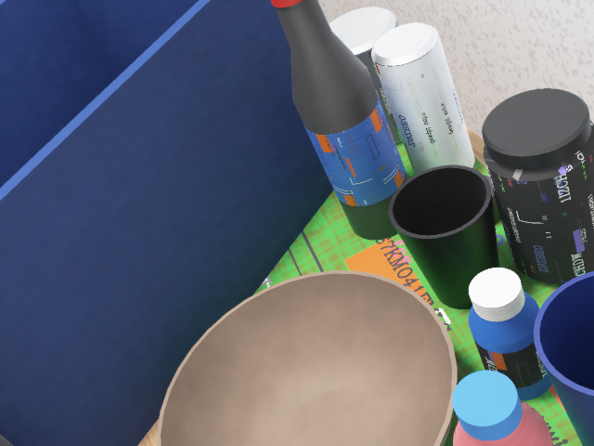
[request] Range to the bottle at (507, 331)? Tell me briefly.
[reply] Roughly 44.7 centimetres from the viewpoint.
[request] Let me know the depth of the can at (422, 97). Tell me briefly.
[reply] It's 59.0 centimetres away.
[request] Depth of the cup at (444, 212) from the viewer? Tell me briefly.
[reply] It's 56.1 centimetres away.
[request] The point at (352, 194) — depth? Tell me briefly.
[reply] Roughly 60.9 centimetres.
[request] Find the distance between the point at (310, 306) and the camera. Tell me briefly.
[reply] I'd estimate 55.4 centimetres.
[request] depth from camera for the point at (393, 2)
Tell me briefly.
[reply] I'd say 163.3 centimetres.
